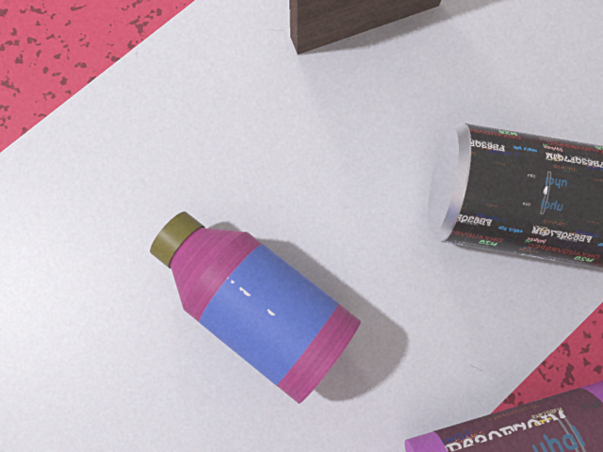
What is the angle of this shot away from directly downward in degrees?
10 degrees
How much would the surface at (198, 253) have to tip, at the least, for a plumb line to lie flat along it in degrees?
57 degrees
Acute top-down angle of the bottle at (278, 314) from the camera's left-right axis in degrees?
38 degrees
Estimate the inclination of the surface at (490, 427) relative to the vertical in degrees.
23 degrees
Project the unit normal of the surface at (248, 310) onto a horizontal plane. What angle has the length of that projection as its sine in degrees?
10 degrees
